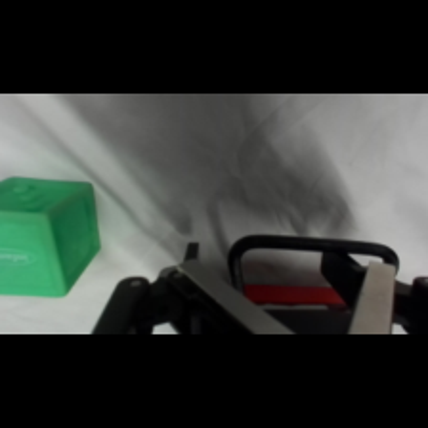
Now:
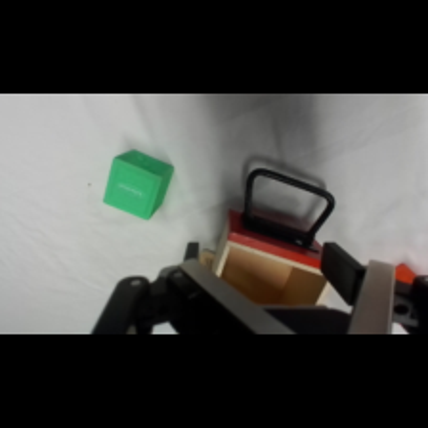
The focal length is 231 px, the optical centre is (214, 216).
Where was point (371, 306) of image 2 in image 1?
on the gripper
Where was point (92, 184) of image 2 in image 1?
out of view
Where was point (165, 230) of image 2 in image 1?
hidden
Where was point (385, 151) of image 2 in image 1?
out of view
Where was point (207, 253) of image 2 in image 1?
hidden
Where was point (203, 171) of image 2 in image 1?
[140, 171]
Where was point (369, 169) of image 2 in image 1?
out of view
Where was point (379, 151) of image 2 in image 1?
out of view
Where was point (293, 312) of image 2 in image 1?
on the gripper
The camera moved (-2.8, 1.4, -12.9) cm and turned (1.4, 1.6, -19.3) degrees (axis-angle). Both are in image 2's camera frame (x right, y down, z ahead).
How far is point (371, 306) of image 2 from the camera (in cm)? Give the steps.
In image 1: it moves with the camera, so can't triangulate
Depth ~ 8.2 cm
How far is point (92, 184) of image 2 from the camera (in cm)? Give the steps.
In image 1: out of view, so can't triangulate
Depth ~ 30.8 cm
